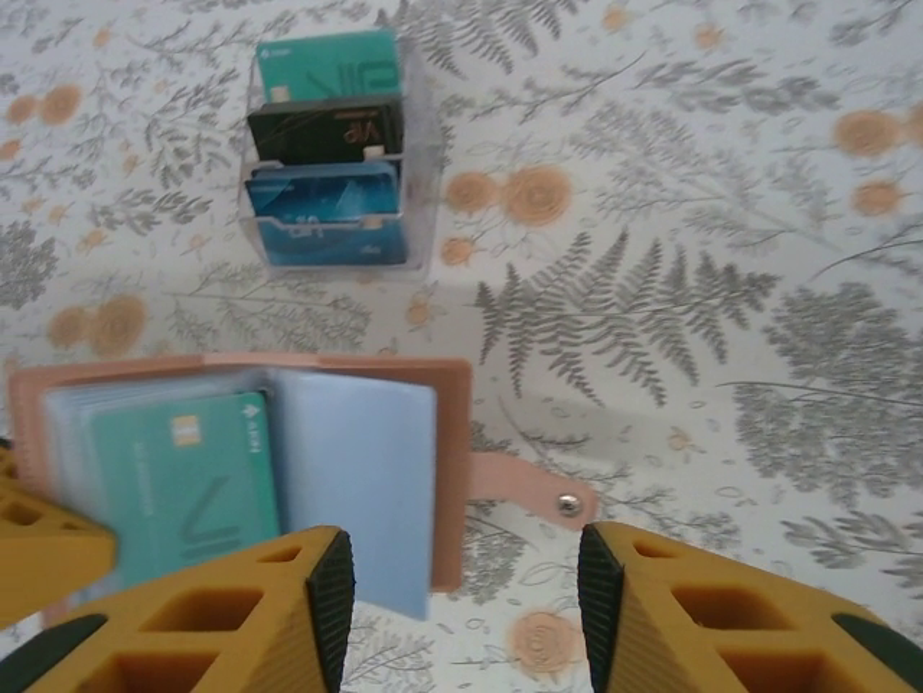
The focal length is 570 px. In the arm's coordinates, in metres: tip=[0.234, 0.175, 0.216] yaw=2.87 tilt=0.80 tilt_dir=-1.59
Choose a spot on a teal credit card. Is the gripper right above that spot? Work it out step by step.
Teal credit card: at (183, 465)
Spot straight below the gripper: (569, 536)
Error right in the picture: about -0.119 m
Error up in the picture: about 0.024 m
Picture right, in the arm's axes = (cos(yaw), sin(yaw)) = (cos(2.87), sin(2.87)) = (-0.963, 0.268)
Picture up, in the arm's axes = (-sin(yaw), cos(yaw)) = (-0.268, -0.963)
Move = error right * picture right + error up * picture up = -0.119 * (-0.963, 0.268) + 0.024 * (-0.268, -0.963) = (0.108, -0.055) m
Goal = tip + move = (0.234, 0.175) + (0.108, -0.055) = (0.342, 0.120) m
Distance to move = sqrt(0.108^2 + (-0.055)^2) = 0.121 m
Lined up (within 0.02 m)? 0.121 >= 0.02, so no
